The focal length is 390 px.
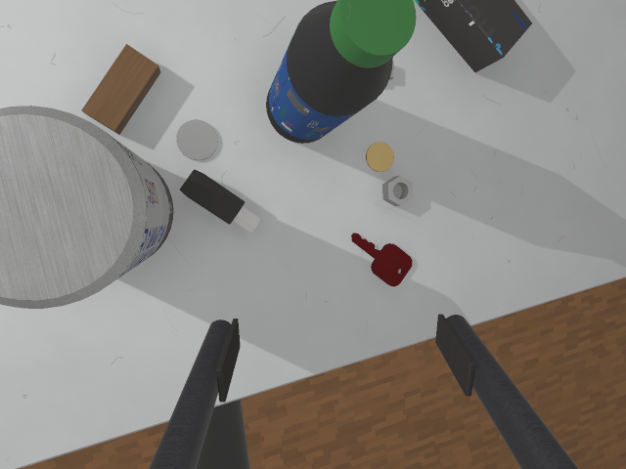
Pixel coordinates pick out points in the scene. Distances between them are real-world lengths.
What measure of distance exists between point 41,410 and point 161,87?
0.22 metres

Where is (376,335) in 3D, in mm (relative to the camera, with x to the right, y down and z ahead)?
(48, 76, 294)

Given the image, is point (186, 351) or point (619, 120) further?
point (619, 120)

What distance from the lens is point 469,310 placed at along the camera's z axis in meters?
0.31

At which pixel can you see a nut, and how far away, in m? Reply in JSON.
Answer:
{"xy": [405, 191], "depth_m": 0.287}

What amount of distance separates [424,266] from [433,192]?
0.06 m

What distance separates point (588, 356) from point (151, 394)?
1453mm

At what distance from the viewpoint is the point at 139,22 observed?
0.798 ft

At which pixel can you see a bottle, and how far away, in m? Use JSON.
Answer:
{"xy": [336, 64], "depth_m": 0.161}

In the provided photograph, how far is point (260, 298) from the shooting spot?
27.1 cm

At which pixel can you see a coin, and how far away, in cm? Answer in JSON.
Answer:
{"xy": [197, 140], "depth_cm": 25.3}

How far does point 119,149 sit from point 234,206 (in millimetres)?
106

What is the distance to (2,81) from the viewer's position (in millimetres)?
227

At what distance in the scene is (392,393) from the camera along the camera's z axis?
110.4 centimetres

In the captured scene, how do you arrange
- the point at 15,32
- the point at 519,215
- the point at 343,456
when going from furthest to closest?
1. the point at 343,456
2. the point at 519,215
3. the point at 15,32

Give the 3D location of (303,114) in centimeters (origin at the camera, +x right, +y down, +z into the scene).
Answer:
(-0.5, -6.4, 20.7)

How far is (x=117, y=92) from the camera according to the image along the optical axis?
0.23 meters

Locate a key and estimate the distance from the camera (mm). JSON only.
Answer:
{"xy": [385, 260], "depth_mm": 289}

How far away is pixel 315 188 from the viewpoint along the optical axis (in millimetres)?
276

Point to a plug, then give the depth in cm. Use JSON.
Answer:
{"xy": [218, 200], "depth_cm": 24.7}

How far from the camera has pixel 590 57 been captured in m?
0.33

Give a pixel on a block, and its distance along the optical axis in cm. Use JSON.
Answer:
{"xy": [122, 89], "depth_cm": 23.2}

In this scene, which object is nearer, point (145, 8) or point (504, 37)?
point (145, 8)
